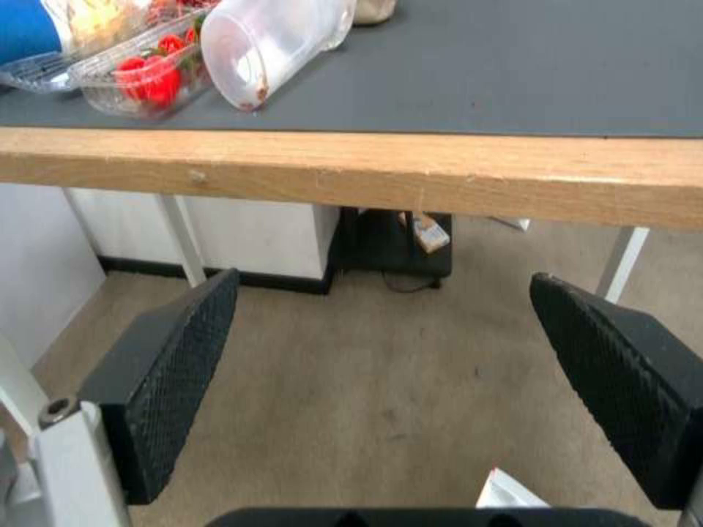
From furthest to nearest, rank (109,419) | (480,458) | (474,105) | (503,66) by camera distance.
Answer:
(480,458) > (503,66) > (474,105) > (109,419)

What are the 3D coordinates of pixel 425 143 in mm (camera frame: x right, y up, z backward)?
(45, 55, -211)

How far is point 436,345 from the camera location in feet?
3.373

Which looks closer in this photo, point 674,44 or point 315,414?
point 674,44

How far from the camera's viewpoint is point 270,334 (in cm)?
110.2

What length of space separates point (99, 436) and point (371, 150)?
17.8 centimetres

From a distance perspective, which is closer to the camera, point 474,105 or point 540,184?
point 540,184

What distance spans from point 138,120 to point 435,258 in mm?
978

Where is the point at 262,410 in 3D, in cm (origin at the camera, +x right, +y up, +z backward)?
(-23.4, -28.9, -94.5)

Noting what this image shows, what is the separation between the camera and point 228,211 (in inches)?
43.71

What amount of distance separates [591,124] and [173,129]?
281 mm

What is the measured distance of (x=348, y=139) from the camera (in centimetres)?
22.7

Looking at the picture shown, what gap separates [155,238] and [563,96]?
1.309 meters

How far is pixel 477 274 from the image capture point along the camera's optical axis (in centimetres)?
119.6

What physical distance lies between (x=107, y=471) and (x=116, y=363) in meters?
0.020

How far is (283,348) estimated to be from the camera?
106.7 cm

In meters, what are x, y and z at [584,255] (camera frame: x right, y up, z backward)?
(0.815, 0.027, -1.218)

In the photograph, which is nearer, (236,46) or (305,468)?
(236,46)

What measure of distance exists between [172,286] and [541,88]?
1309 millimetres

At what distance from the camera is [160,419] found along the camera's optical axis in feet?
0.241

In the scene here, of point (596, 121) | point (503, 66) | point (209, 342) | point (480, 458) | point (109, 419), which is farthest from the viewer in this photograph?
point (480, 458)

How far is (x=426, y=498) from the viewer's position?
2.552 feet

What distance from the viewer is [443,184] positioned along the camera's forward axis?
0.191 metres
